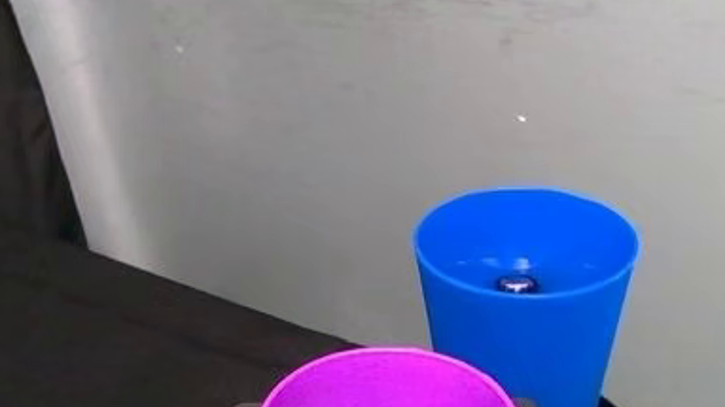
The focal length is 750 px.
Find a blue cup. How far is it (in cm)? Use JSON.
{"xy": [527, 269], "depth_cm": 24.3}
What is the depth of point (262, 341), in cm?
45.9
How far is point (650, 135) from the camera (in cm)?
59.0
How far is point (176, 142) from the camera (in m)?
0.91
